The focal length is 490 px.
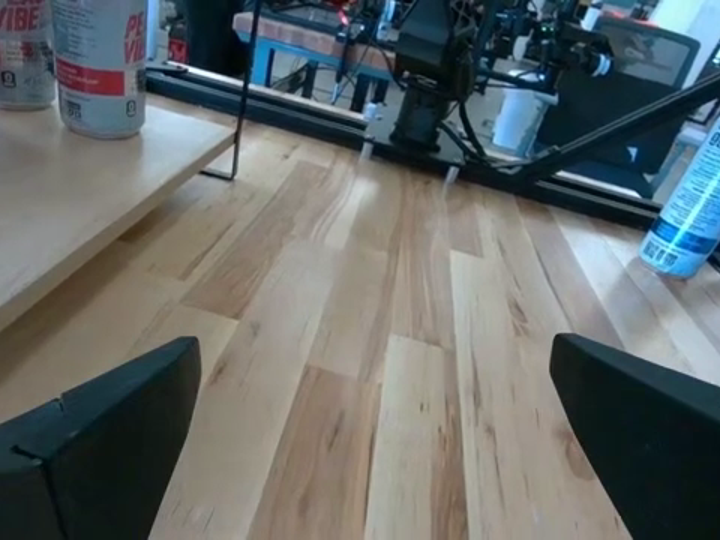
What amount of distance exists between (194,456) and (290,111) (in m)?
0.507

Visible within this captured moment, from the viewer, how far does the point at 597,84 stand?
212.1cm

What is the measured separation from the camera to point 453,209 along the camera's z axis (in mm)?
522

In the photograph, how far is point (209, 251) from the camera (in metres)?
0.336

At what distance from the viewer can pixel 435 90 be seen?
56.2 centimetres

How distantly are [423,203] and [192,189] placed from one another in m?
0.233

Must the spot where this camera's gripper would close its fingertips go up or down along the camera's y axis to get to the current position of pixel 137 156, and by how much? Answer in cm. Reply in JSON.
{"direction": "up", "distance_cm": 9.8}

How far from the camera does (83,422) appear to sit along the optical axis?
6.5 cm

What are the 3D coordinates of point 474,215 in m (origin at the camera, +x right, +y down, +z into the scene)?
(0.121, -0.058, 0.524)

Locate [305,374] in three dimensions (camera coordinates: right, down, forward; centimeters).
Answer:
(-3.0, 5.6, 25.9)

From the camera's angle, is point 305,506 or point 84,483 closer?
point 84,483

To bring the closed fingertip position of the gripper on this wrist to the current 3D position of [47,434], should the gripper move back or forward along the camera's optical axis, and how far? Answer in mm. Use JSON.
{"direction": "back", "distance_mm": 49}

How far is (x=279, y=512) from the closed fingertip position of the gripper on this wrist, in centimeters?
11.8

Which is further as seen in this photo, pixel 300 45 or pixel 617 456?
pixel 300 45

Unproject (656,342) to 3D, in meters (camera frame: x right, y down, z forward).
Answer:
(0.230, 0.057, 0.386)

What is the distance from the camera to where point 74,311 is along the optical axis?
0.829 ft

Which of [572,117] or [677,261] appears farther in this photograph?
[572,117]

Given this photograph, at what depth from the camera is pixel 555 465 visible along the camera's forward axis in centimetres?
25.1

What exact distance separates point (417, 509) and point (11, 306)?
0.189 m

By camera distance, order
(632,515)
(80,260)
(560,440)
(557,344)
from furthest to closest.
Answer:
(560,440)
(80,260)
(557,344)
(632,515)

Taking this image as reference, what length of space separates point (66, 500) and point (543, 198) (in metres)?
0.626

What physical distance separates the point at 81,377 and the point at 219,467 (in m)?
0.080

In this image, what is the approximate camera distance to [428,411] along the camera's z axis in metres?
0.260

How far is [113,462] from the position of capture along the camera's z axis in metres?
0.071

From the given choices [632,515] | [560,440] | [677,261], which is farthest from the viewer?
[677,261]

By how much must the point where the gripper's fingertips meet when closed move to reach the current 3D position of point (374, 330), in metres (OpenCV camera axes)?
(0.004, 0.018, 0.198)

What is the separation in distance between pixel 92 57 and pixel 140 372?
31.1 centimetres
